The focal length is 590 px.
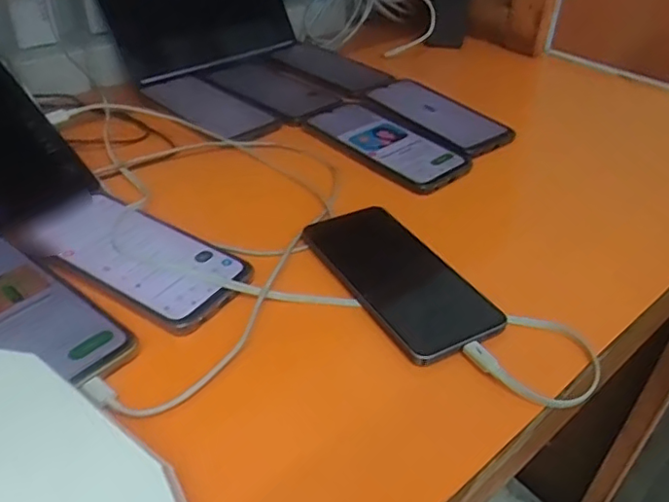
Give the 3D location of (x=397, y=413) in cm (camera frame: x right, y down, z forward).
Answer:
(4.1, 10.6, 38.7)

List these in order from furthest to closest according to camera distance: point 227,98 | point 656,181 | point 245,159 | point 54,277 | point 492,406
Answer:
point 656,181, point 227,98, point 245,159, point 54,277, point 492,406

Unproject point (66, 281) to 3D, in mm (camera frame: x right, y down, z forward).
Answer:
(-186, 21, 410)

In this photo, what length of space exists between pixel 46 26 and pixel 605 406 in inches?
36.53

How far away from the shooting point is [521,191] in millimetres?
1200

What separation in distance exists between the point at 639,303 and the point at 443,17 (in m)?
0.774

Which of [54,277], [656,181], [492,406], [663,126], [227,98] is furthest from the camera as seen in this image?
[656,181]

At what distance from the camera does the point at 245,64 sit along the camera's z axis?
706 millimetres

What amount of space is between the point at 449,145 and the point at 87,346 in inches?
15.21

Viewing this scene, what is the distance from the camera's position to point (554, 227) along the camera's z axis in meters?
1.222

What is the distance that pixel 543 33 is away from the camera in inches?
32.83

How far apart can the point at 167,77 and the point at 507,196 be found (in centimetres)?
80.6

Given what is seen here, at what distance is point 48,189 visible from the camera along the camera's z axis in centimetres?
48.4

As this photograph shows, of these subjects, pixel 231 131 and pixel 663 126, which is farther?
pixel 663 126

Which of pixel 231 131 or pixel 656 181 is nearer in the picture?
pixel 231 131

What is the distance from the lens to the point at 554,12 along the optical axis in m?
0.810

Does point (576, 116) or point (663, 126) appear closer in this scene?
point (663, 126)

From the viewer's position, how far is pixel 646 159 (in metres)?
0.857

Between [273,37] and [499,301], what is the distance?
3.017ft

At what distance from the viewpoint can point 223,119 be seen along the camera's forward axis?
63.0 centimetres

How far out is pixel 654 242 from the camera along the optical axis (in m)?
1.067

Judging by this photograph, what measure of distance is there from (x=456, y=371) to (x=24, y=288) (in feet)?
0.964

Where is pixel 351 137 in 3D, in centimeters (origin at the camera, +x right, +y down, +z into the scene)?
(1.7, -11.2, 59.0)
